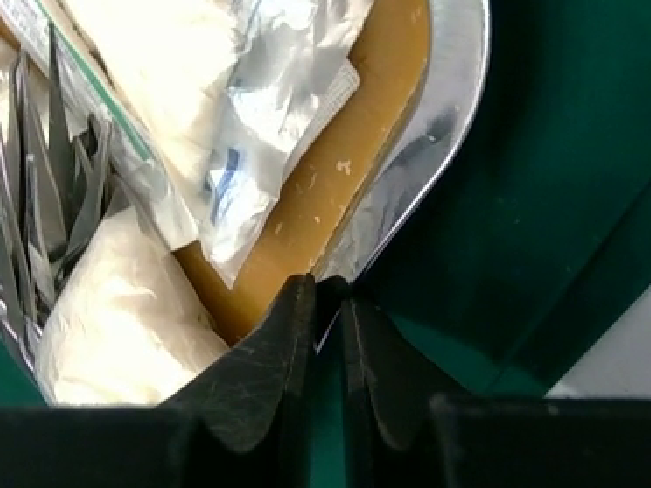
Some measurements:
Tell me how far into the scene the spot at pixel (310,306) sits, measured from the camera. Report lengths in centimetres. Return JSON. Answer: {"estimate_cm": 12.2}
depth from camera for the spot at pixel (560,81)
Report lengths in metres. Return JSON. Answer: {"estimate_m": 0.114}
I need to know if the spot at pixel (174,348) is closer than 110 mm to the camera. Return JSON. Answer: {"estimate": false}
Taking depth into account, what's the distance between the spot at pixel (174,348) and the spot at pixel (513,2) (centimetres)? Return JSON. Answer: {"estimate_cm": 11.0}
